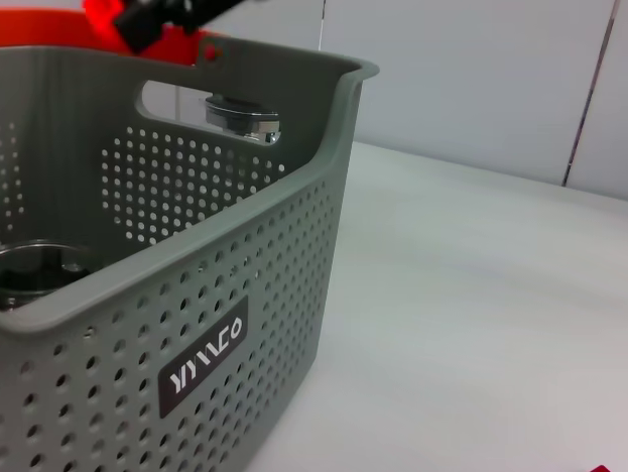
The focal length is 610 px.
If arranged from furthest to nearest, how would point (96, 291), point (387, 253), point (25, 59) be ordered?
1. point (387, 253)
2. point (25, 59)
3. point (96, 291)

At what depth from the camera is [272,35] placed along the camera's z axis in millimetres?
927

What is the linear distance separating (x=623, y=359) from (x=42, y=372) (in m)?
0.416

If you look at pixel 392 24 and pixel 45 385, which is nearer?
pixel 45 385

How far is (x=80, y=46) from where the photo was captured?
16.56 inches

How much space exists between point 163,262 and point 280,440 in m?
0.191

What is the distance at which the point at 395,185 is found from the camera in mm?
760

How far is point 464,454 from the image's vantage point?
0.341 metres

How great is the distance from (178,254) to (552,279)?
45.5cm

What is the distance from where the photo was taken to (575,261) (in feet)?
1.974

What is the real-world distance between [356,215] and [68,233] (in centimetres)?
30.1

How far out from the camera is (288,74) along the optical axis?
37.0 cm

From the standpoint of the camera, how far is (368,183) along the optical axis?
75.3 cm

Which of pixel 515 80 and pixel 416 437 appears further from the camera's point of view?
pixel 515 80

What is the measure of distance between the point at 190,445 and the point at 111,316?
0.277 feet

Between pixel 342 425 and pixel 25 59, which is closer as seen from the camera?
pixel 342 425

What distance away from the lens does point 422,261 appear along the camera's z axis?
565 mm

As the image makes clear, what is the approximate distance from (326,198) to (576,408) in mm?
215

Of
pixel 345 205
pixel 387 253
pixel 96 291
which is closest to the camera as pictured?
pixel 96 291

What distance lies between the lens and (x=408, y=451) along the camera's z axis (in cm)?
33.8

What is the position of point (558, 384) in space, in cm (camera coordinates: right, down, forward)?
(16.2, 9.9, 41.2)

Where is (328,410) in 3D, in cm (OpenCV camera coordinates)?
(0.8, 10.3, 36.0)

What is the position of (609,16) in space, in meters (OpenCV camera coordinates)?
(0.358, -0.266, 0.757)
